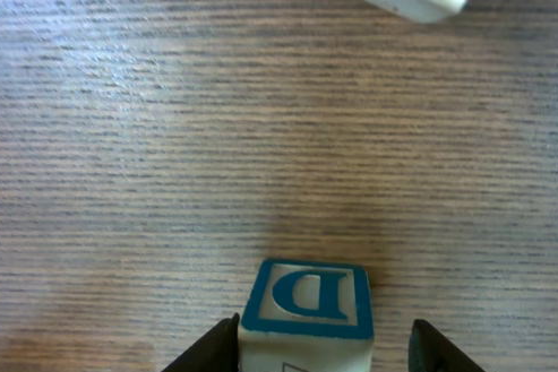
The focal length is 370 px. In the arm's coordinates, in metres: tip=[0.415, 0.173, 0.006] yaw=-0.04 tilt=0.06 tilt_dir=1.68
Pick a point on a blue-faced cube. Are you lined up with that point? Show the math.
Blue-faced cube: at (307, 323)
Going straight down, the gripper lands at: (324, 336)
Error right in the image ≈ -0.003 m
Error up in the image ≈ 0.012 m
Image right, in the arm's axes = (cos(yaw), sin(yaw)) = (cos(-0.04), sin(-0.04)) = (0.999, -0.040)
Image up, in the arm's axes = (-sin(yaw), cos(yaw)) = (0.040, 0.999)
Move = error right * image right + error up * image up = -0.003 * (0.999, -0.040) + 0.012 * (0.040, 0.999) = (-0.003, 0.012) m
Target = tip + move = (0.415, 0.173) + (-0.003, 0.012) = (0.412, 0.185) m
Distance to move = sqrt((-0.003)^2 + 0.012^2) = 0.012 m
Lined up (within 0.02 m)? 0.012 < 0.02, so yes
